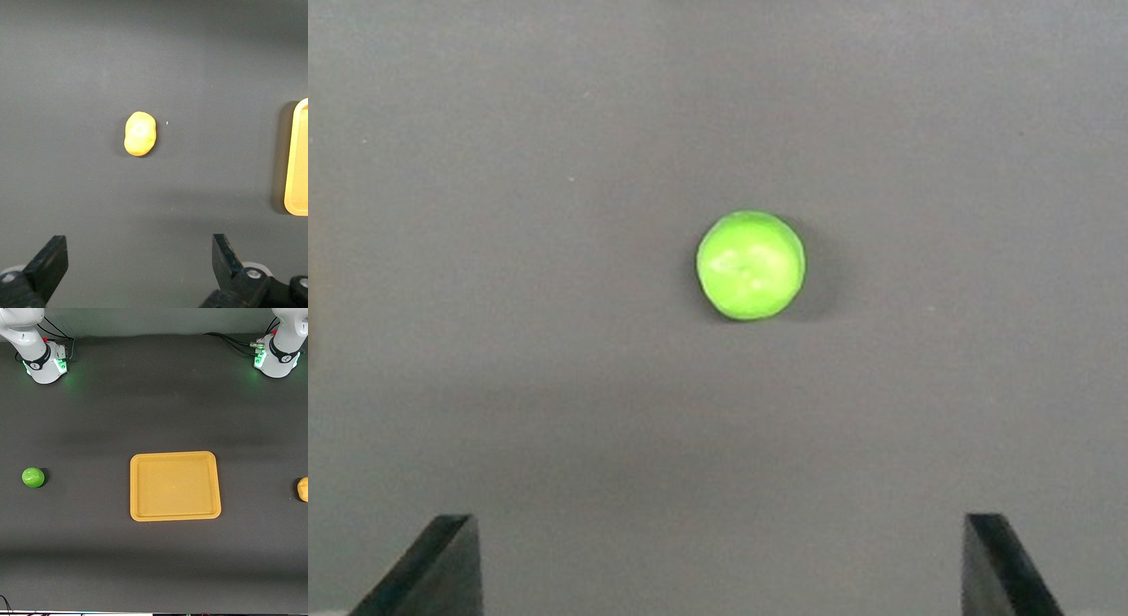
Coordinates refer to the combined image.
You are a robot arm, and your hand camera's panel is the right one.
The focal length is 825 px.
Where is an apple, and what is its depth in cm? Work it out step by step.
Pixel: (748, 264)
Edges: (711, 227), (789, 305)
Size in the image = sqrt((789 - 711)^2 + (305 - 227)^2) = 110 px
Actual size: about 7.8 cm
Depth = focal length * actual size / size in the image = 825 * 7.8 / 110 = 58.5 cm
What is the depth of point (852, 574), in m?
0.669
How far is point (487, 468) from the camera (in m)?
0.672
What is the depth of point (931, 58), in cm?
60.4
